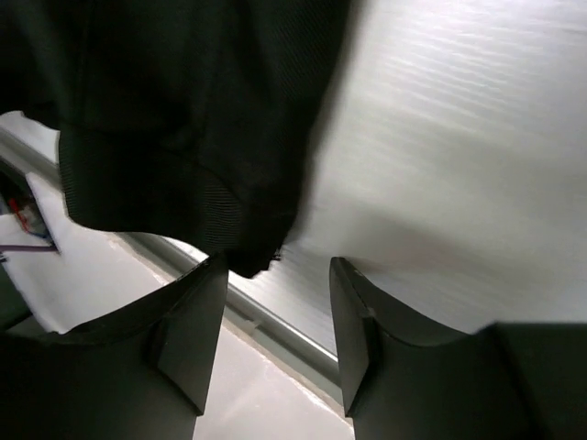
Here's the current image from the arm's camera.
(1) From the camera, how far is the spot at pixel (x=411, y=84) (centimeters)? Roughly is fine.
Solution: 10 cm
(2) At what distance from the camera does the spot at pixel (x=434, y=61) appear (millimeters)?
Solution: 96 mm
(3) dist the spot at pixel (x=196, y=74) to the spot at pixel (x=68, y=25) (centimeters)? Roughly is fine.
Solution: 5 cm
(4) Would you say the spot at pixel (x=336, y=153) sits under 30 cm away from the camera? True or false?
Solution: True
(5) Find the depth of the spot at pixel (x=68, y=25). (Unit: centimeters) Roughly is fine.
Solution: 13 cm
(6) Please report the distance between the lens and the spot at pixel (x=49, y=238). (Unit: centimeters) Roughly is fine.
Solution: 38 cm
